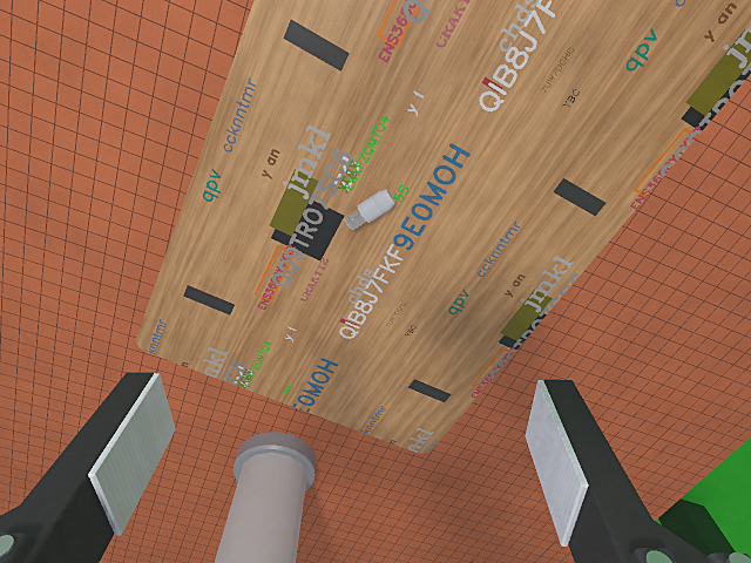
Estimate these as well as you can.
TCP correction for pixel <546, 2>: right 11.7 centimetres, up 11.0 centimetres
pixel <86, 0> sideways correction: left 19.1 centimetres
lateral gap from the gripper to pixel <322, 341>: left 4.9 centimetres
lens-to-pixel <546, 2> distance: 31.5 centimetres
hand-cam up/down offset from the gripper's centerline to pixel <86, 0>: up 11.1 centimetres
